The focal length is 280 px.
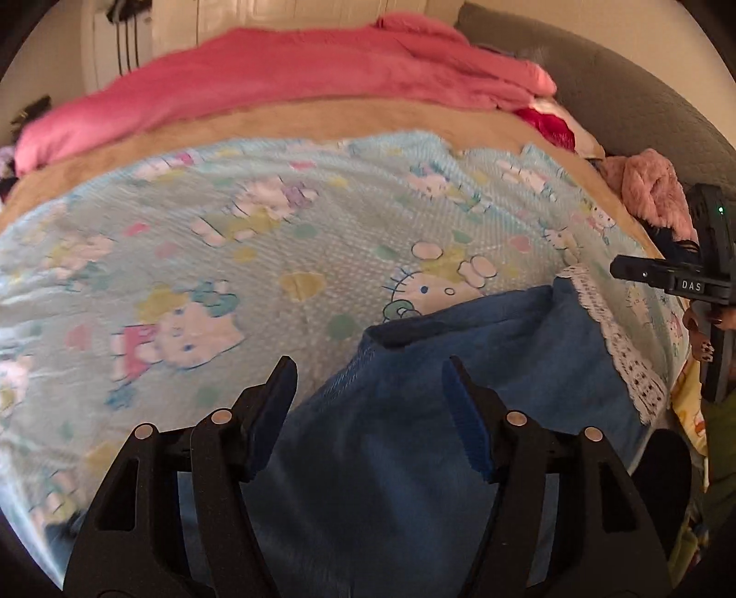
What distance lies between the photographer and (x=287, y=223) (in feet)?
0.840

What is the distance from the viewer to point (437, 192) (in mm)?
337

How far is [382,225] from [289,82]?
0.456m

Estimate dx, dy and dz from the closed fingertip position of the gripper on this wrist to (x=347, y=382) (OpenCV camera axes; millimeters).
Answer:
(-11, 17, 28)

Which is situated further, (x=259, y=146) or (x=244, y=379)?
(x=259, y=146)

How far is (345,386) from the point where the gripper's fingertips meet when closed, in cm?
3.5

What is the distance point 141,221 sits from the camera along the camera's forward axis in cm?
22.8

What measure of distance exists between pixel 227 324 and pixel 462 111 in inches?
32.35

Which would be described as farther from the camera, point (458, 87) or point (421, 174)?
point (458, 87)

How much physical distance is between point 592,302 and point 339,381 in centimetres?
26.4

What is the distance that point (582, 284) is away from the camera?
0.788 feet

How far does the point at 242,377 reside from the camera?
0.169m

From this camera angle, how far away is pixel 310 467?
0.428ft

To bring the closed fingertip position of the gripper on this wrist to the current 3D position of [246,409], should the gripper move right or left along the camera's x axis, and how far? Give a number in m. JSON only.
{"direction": "left", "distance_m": 0.037}

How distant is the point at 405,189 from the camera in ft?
1.063

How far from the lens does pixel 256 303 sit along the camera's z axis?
203 mm

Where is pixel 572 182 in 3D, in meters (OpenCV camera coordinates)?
(0.437, -0.237, 0.454)

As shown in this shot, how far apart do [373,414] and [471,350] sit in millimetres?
81

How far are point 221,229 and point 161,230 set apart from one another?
0.233 ft

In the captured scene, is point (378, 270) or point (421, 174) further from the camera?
point (421, 174)

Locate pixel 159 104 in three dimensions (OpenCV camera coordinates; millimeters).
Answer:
(-408, -372, 347)

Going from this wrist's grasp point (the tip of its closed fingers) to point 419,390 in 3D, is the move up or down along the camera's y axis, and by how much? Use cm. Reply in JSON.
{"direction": "down", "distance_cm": 2.5}

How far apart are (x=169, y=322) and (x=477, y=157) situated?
484 millimetres

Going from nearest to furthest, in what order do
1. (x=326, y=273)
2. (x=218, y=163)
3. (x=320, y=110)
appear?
(x=326, y=273) < (x=218, y=163) < (x=320, y=110)

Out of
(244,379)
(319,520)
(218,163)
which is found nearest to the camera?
(319,520)

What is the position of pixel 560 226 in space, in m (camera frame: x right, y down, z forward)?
(0.291, -0.100, 0.346)

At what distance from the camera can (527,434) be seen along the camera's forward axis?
6.3cm
